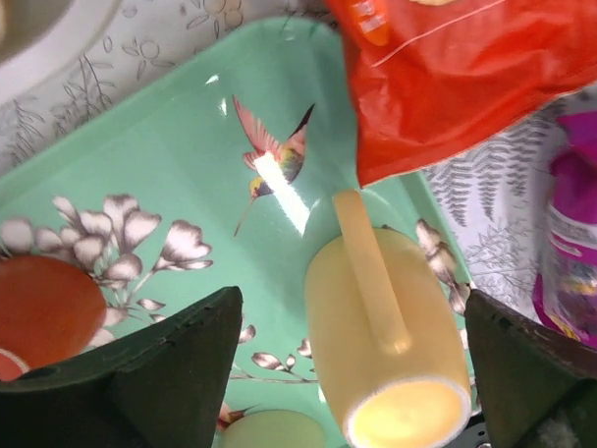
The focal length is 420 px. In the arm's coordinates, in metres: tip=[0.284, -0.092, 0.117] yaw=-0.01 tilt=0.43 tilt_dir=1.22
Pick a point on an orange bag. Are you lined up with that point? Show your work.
Orange bag: at (460, 64)
Spot straight below the gripper: (325, 195)
Gap right in the image ≈ 0.062 m
Gap up in the image ≈ 0.070 m
Image right, in the arm's axes = (cos(yaw), sin(yaw)) = (cos(-0.01), sin(-0.01)) = (1.000, -0.010)
Image up, in the arm's axes = (-sin(yaw), cos(yaw)) = (0.010, 1.000)
Move = gap right · image right + gap up · image up = 0.062 · (1.000, -0.010) + 0.070 · (0.010, 1.000) = (0.063, 0.069) m
New position = tip + move = (0.284, -0.092) + (0.063, 0.069) = (0.347, -0.023) m
Length of the move = √(0.063² + 0.069²) = 0.093 m
Lined up (within 0.02 m)? 0.093 ≥ 0.02, so no
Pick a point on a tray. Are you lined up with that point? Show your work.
Tray: at (127, 201)
Spot straight below the gripper: (325, 195)
Gap right in the image ≈ -0.105 m
Gap up in the image ≈ 0.002 m
Image right, in the arm's axes = (cos(yaw), sin(yaw)) = (cos(-0.01), sin(-0.01)) = (1.000, -0.010)
Image up, in the arm's axes = (-sin(yaw), cos(yaw)) = (0.010, 1.000)
Move = gap right · image right + gap up · image up = -0.105 · (1.000, -0.010) + 0.002 · (0.010, 1.000) = (-0.105, 0.003) m
New position = tip + move = (0.284, -0.092) + (-0.105, 0.003) = (0.179, -0.089) m
Length of the move = √((-0.105)² + 0.003²) = 0.105 m
Lined up (within 0.02 m)? 0.105 ≥ 0.02, so no
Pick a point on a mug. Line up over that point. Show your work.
Mug: at (387, 349)
Spot straight below the gripper: (325, 195)
Gap right in the image ≈ 0.017 m
Gap up in the image ≈ -0.036 m
Image right, in the arm's axes = (cos(yaw), sin(yaw)) = (cos(-0.01), sin(-0.01)) = (1.000, -0.010)
Image up, in the arm's axes = (-sin(yaw), cos(yaw)) = (0.010, 1.000)
Move = gap right · image right + gap up · image up = 0.017 · (1.000, -0.010) + (-0.036) · (0.010, 1.000) = (0.017, -0.036) m
New position = tip + move = (0.284, -0.092) + (0.017, -0.036) = (0.301, -0.128) m
Length of the move = √(0.017² + (-0.036)²) = 0.040 m
Already lined up (within 0.02 m)? 0.040 ≥ 0.02, so no
